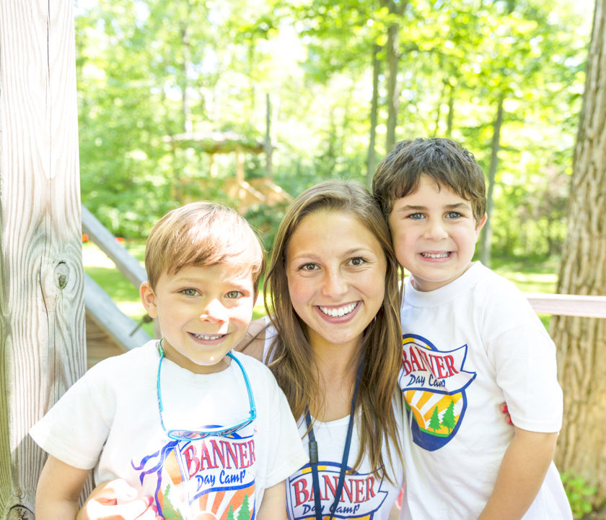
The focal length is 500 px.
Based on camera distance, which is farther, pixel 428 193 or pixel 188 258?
pixel 428 193

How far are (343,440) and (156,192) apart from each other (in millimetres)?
9935

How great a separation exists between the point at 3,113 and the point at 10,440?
2.96 feet

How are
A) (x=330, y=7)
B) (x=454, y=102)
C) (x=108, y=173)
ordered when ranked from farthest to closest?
(x=454, y=102) > (x=108, y=173) > (x=330, y=7)

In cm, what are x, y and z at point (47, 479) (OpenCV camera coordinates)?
(-71, 61, 138)

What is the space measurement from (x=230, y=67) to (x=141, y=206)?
18221mm

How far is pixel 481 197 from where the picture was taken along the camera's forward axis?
2.05 metres

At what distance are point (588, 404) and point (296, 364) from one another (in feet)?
8.57

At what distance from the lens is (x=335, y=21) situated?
8273 millimetres

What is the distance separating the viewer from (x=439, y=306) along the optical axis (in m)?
1.94

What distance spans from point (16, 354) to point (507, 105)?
42.2ft

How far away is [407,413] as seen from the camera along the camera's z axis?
2027mm

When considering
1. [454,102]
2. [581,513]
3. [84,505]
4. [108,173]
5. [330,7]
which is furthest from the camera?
[454,102]

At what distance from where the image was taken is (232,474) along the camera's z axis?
148cm

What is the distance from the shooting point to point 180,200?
11305 millimetres

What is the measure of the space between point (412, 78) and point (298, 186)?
5190 millimetres

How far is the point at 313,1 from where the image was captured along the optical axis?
8.37 m

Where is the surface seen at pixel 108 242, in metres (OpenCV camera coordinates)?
(-1.02, -0.09, 2.61)

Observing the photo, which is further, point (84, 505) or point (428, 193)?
point (428, 193)

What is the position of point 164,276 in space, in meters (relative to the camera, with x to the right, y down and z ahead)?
(-0.43, 0.05, 1.55)

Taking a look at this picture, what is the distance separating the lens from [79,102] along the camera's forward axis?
12.8m

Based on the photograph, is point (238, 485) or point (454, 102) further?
point (454, 102)

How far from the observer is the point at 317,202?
78.2 inches
